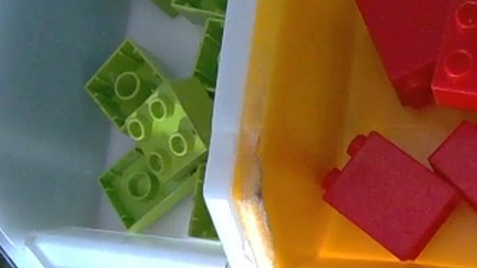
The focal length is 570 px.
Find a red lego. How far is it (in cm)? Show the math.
Location: (384, 190)
Edge pixels: (348, 163), (436, 231)
Apparent span = sqrt((436 - 348)**2 + (231 - 163)**2) = 111 px
Actual span ~ 4.0 cm
Depth = focal length * actual span / apparent span = 570 * 4.0 / 111 = 20.5 cm
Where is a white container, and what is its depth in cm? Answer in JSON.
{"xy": [30, 143], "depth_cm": 22.8}
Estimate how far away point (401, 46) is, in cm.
20.7
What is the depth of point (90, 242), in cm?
22.7
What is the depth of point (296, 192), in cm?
19.7
